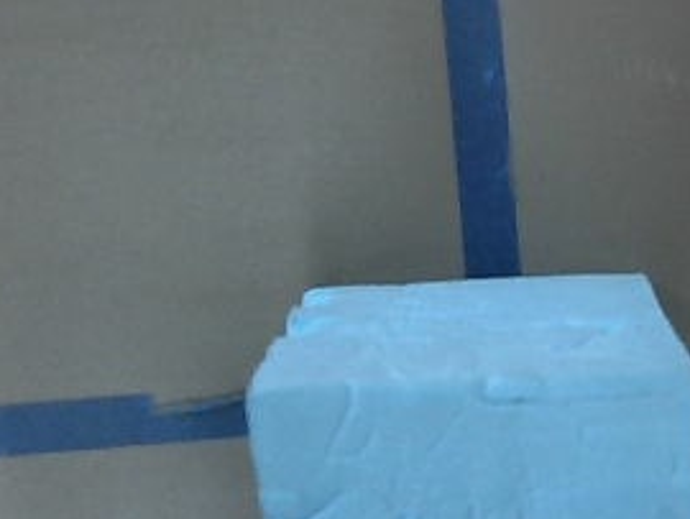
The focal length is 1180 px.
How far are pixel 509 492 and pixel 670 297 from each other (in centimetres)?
6.7

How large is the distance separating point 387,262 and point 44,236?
0.06m

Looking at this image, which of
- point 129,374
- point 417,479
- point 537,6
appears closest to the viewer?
point 417,479

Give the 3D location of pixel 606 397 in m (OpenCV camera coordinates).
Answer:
(0.034, 0.018, 0.152)

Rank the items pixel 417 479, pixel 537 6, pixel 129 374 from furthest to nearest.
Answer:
pixel 129 374
pixel 537 6
pixel 417 479

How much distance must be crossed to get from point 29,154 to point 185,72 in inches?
1.24

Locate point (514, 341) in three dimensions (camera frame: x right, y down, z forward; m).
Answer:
(0.025, 0.012, 0.170)

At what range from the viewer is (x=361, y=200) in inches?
8.28

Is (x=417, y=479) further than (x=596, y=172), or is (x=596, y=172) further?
(x=596, y=172)

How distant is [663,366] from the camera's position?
0.495ft

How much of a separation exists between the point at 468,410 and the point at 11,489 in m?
0.11

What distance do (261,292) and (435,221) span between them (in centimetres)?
3.4

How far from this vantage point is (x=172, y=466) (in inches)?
8.85

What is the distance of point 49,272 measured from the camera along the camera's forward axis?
0.22 metres

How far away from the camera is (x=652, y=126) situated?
202mm

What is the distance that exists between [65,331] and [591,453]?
0.11 m

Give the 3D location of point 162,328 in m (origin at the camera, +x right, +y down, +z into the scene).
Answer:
(-0.033, 0.012, 0.220)

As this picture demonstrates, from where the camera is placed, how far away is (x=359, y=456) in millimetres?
158

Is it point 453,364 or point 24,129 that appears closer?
point 453,364

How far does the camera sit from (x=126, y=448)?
22.5 centimetres

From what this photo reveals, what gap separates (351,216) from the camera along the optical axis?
211 millimetres

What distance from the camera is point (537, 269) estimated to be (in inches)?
8.24

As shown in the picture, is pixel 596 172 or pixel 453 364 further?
pixel 596 172
